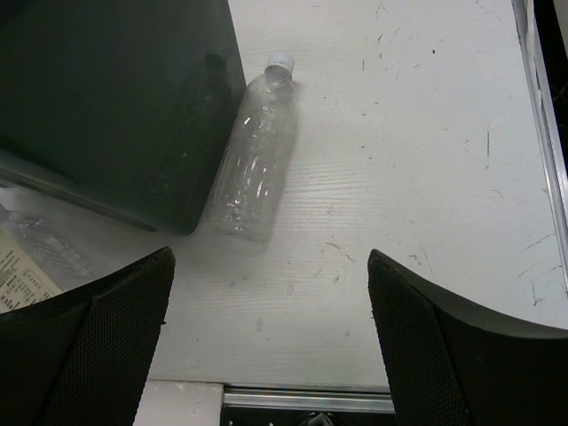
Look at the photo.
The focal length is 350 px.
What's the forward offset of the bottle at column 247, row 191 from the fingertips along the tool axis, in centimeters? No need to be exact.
17 centimeters forward.
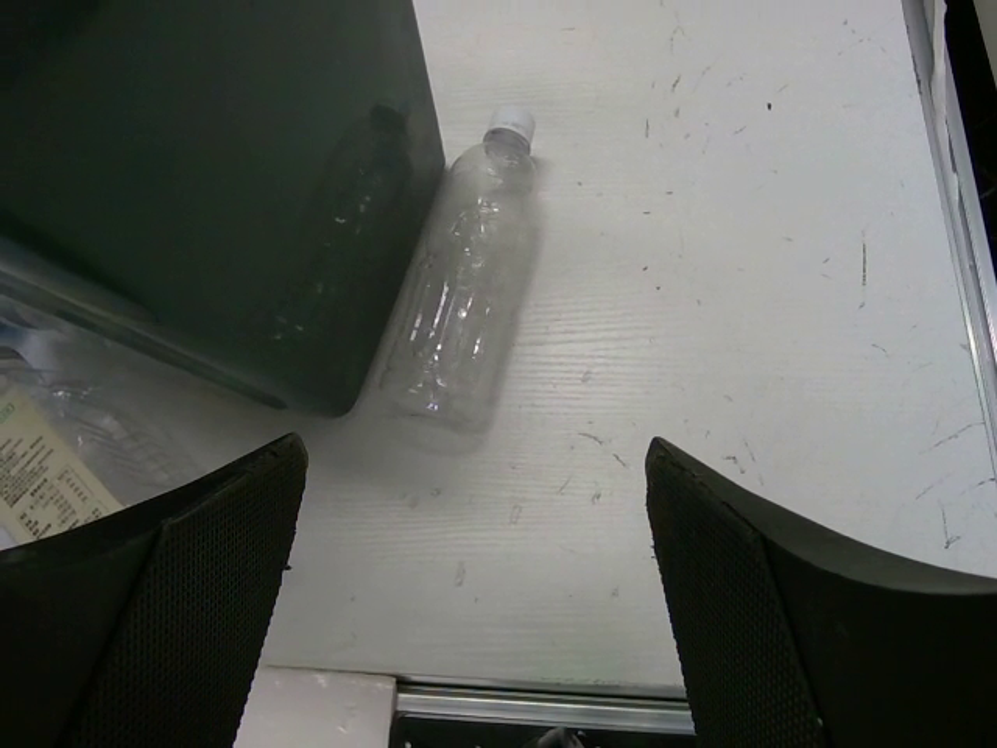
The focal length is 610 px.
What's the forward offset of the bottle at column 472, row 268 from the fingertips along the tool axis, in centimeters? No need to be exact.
24 centimeters forward.
